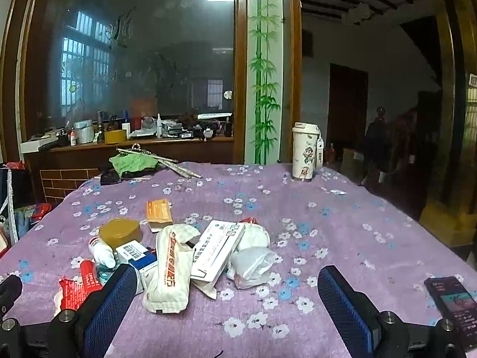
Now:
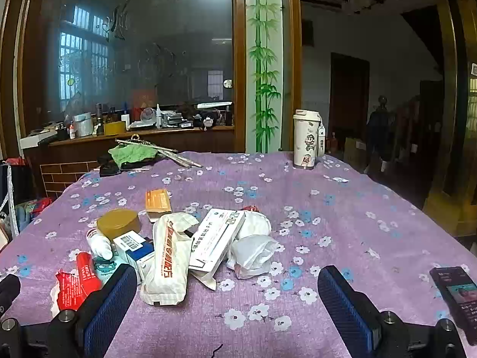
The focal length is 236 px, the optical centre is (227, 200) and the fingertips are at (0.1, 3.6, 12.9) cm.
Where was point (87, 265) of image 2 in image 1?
[90, 273]
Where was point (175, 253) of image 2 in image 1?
[177, 263]
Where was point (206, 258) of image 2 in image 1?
[208, 268]
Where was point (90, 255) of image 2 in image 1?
[93, 263]
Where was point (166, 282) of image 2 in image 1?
[168, 291]
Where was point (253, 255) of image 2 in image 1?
[253, 266]
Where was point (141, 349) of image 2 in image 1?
[144, 354]
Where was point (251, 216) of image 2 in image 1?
[251, 228]
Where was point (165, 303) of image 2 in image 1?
[168, 311]
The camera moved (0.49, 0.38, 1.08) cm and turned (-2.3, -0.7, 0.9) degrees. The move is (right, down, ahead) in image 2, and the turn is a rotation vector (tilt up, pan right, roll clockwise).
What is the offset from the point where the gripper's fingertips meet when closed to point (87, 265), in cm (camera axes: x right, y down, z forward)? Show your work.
Same point in image 1: (90, 273)
Lens distortion: too large to triangulate
Depth by eye ≈ 22.9 cm
Right of the camera ≈ -16.2 cm
Down from the camera ≈ 7.5 cm
Offset = (right, down, depth) - fingertips = (-16.2, 7.5, 22.9) - (0.1, 3.6, 12.9) = (-16.3, 3.9, 10.0) cm
Would the fingertips close on that exact spot? no
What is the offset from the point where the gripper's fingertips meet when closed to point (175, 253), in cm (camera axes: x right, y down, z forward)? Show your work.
Same point in image 1: (177, 263)
Lens distortion: small
Corrected for the turn = (177, 263) rotated by (2.3, 0.7, -0.9) degrees = (181, 254)
Parallax in x = 181 - 175 = 6 px, too small to triangulate
Depth by eye ≈ 24.7 cm
Right of the camera ≈ -5.6 cm
Down from the camera ≈ 5.8 cm
Offset = (right, down, depth) - fingertips = (-5.6, 5.8, 24.7) - (0.1, 3.6, 12.9) = (-5.7, 2.2, 11.8) cm
Would the fingertips close on that exact spot? no
